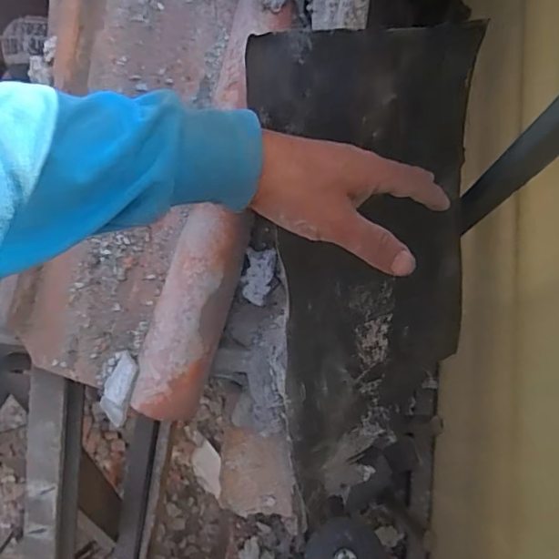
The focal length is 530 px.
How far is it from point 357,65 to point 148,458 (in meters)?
0.958

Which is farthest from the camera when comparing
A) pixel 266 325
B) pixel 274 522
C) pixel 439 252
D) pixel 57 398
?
pixel 274 522

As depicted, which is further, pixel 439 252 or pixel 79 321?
pixel 79 321

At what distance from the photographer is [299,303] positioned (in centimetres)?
43.2

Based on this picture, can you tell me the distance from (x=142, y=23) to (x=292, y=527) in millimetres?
614

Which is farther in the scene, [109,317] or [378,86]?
[109,317]

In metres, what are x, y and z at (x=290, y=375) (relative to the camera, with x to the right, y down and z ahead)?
(0.010, 0.085, 0.473)

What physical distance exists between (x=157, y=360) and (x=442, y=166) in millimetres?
323

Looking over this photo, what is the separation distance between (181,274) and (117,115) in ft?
0.822

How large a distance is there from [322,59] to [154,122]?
14.8 centimetres

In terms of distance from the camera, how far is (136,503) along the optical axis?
3.537ft

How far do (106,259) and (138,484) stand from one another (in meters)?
0.717

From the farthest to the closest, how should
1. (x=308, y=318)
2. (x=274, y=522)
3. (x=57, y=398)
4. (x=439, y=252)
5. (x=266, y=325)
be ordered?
1. (x=274, y=522)
2. (x=57, y=398)
3. (x=266, y=325)
4. (x=439, y=252)
5. (x=308, y=318)

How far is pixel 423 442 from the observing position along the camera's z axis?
0.806 meters

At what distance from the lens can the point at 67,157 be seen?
0.865 ft

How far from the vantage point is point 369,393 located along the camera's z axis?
21.78 inches

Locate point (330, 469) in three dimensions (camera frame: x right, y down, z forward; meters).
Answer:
(0.058, 0.216, 0.606)

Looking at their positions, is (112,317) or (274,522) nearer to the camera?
(112,317)

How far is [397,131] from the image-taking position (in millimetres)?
427

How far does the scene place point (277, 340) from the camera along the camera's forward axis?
53.2 centimetres

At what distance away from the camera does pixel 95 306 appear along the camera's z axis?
21.50 inches

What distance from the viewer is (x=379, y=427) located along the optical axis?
23.09 inches

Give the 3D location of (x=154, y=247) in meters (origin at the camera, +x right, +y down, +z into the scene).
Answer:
(-0.126, -0.033, 0.535)
